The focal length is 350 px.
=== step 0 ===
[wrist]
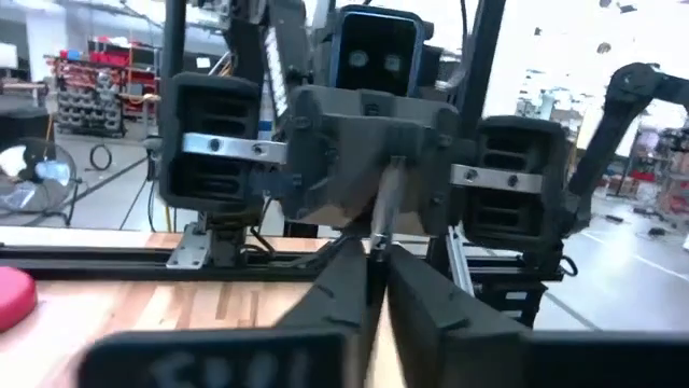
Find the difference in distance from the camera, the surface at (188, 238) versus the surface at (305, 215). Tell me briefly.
16.9in behind.
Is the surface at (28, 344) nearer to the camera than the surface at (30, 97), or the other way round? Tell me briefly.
The surface at (28, 344) is nearer the lens.
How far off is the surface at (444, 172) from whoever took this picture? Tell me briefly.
It's 5.6in away.
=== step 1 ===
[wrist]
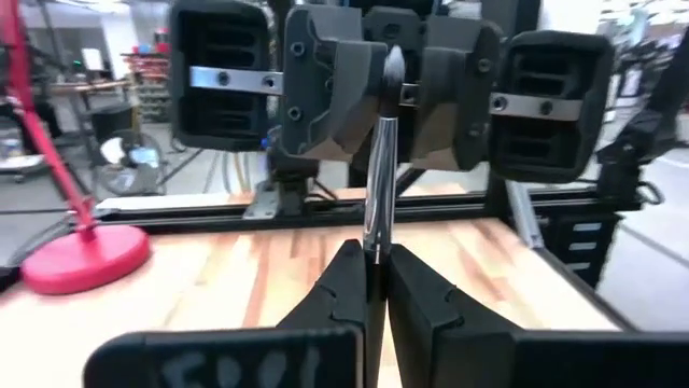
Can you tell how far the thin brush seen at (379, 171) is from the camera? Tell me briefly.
Roughly 3.7in.
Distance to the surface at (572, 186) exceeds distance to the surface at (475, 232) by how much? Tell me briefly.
5.0in more distance.
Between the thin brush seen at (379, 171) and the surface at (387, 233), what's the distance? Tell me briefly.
~0.7in
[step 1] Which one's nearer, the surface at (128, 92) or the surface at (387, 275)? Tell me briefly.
The surface at (387, 275) is the nearer one.
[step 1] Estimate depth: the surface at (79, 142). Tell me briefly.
That's 147.5in.
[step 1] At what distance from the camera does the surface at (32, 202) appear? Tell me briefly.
About 110.4in from the camera.
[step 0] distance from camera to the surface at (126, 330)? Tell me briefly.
I'd say 15.8in.
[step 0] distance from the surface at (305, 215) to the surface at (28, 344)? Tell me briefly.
Straight line: 16.5in.
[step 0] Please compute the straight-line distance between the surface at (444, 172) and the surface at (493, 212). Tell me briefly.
Approximately 2.0in.
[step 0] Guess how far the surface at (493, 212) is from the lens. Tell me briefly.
About 6.9in from the camera.
